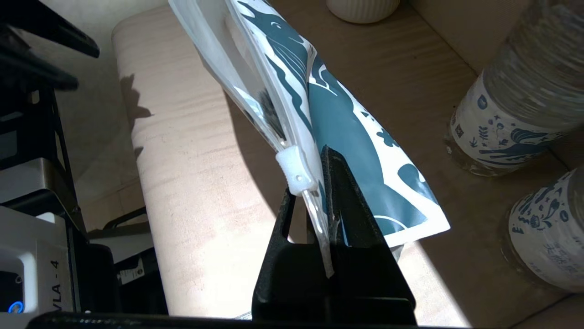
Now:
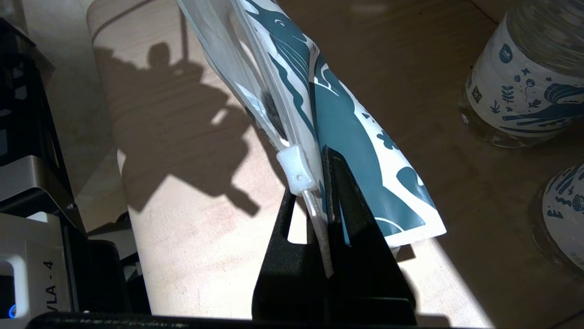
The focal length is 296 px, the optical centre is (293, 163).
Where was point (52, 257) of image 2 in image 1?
[58, 257]
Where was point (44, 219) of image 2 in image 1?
[52, 220]
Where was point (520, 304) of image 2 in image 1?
[490, 305]
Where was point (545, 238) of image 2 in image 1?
[511, 251]
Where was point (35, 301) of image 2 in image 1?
[42, 299]
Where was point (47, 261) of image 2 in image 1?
[54, 260]
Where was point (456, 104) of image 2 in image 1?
[442, 137]
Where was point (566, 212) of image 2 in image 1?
[526, 229]
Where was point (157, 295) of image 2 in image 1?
[176, 291]
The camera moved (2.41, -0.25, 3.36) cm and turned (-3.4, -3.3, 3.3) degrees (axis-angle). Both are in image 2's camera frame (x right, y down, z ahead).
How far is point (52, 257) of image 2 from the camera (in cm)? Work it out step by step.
Match in image 1: (58, 257)
Lens distortion: small
With the camera's turn undone = (58, 257) rotated by (3.4, 3.3, -3.3) degrees = (93, 247)
Parallax in x = 93 − 52 = 41 px
Pixels from centre = 93 − 293 = -200 px
Depth = (focal length × move right − pixels from centre × move ahead) / parallax = (296 × 2.41 − (-200) × 3.36) / 41 = (713.36 − (-672)) / 41 = 1385.36 / 41 = 33.8 cm
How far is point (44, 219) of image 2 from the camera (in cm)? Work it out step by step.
Match in image 1: (52, 220)
Lens distortion: small
With the camera's turn undone = (52, 220) rotated by (3.4, 3.3, -3.3) degrees = (84, 212)
Parallax in x = 84 − 44 = 40 px
Pixels from centre = 84 − 293 = -209 px
Depth = (focal length × move right − pixels from centre × move ahead) / parallax = (296 × 2.41 − (-209) × 3.36) / 40 = (713.36 − (-702.24)) / 40 = 1415.6 / 40 = 35.4 cm
